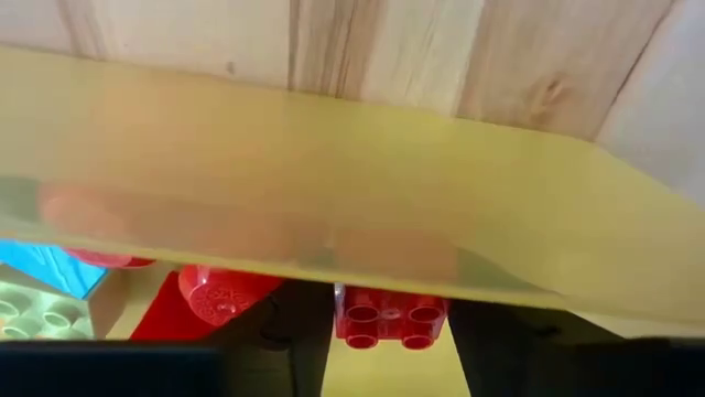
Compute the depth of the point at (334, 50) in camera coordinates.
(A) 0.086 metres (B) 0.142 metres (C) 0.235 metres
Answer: (A)
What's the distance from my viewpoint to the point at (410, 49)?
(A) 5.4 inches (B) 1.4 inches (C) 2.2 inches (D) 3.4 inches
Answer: (D)
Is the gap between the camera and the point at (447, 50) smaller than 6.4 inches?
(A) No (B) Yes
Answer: (B)
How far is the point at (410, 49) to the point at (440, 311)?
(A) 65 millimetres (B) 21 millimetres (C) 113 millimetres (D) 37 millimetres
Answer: (A)
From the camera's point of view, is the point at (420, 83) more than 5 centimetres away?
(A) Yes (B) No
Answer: (A)
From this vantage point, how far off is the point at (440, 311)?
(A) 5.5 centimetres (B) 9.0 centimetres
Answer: (B)
